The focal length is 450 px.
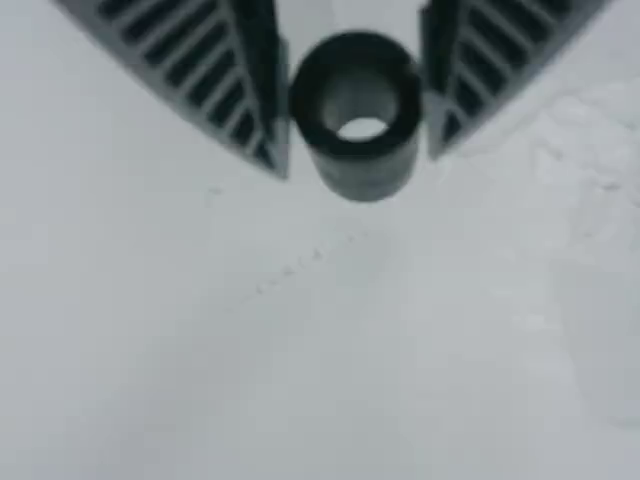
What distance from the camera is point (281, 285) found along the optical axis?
7.91 inches

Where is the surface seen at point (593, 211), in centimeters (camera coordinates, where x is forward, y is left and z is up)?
(18.4, -10.7, 1.2)

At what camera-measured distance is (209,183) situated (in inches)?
8.23

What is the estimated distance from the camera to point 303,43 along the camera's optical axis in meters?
0.207

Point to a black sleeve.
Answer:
(352, 179)

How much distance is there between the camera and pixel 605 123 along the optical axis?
0.186 m

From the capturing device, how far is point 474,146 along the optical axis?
193 mm

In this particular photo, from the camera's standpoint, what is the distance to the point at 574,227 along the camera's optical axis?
18.5cm

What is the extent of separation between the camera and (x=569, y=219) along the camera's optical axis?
0.609 feet

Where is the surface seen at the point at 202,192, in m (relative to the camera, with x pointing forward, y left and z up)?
(0.209, 0.060, 0.022)

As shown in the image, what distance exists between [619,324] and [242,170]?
0.171 m

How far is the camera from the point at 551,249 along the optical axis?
18.6 centimetres
